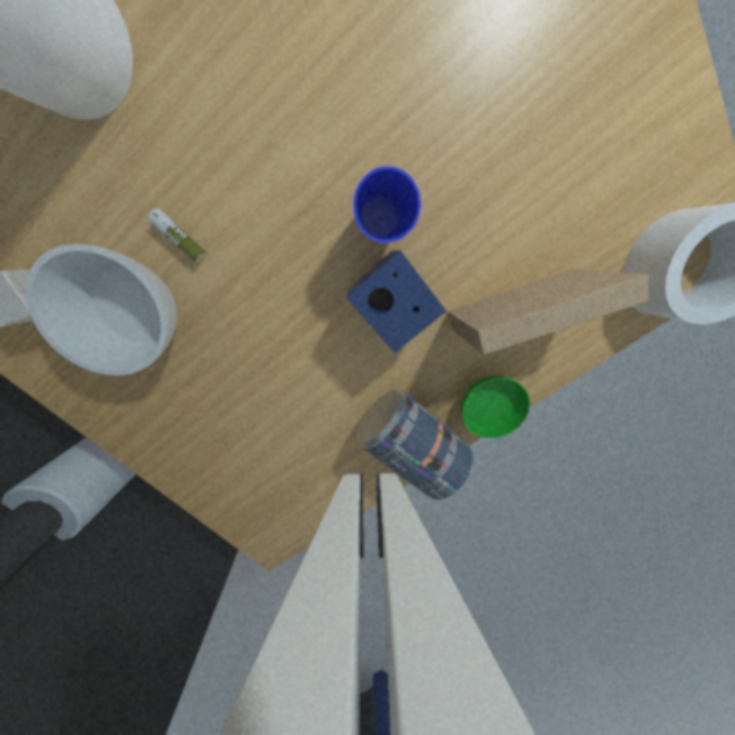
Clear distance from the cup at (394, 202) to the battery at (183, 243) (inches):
6 inches
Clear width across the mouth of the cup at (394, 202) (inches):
2 inches
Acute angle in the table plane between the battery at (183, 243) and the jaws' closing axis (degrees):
48 degrees
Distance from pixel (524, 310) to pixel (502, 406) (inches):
6 inches
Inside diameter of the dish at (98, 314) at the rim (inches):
4 inches
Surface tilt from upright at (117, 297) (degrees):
90 degrees
